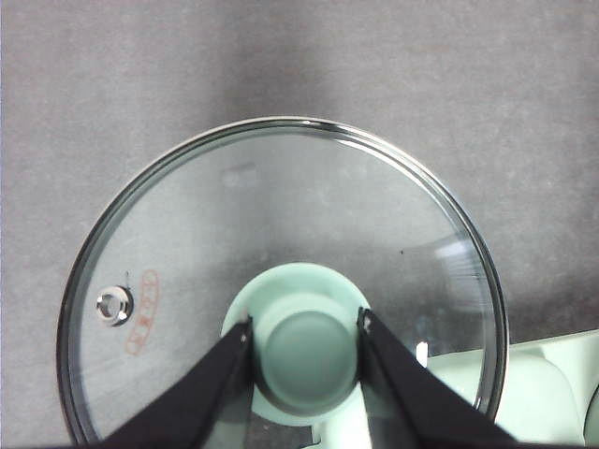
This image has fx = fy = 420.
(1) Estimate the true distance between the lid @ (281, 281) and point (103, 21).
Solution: 39.2 cm
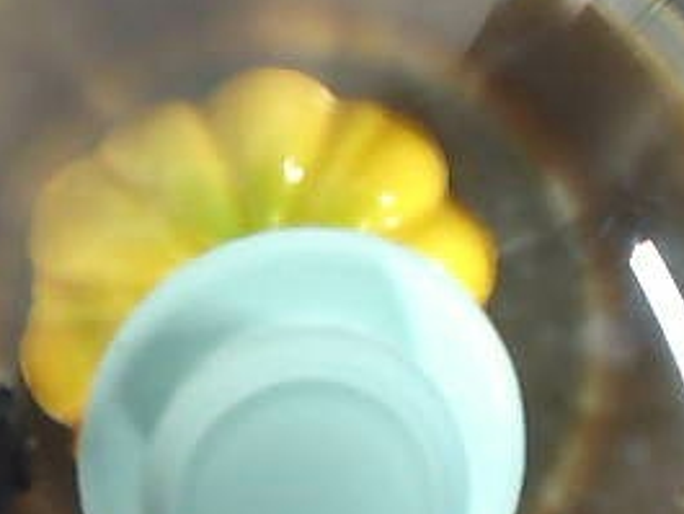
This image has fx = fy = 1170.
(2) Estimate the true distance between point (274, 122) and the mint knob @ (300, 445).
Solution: 5.5 cm
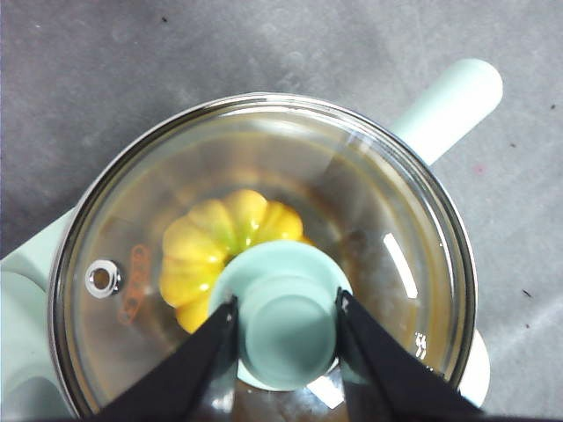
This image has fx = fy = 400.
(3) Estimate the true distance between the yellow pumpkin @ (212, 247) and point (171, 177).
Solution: 3.4 cm
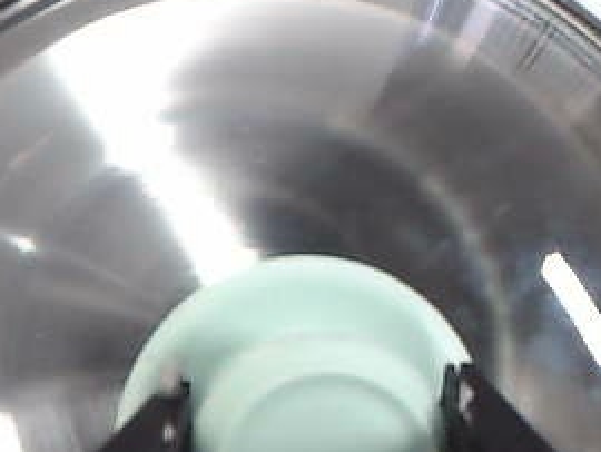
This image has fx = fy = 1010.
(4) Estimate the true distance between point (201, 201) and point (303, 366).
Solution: 7.1 cm
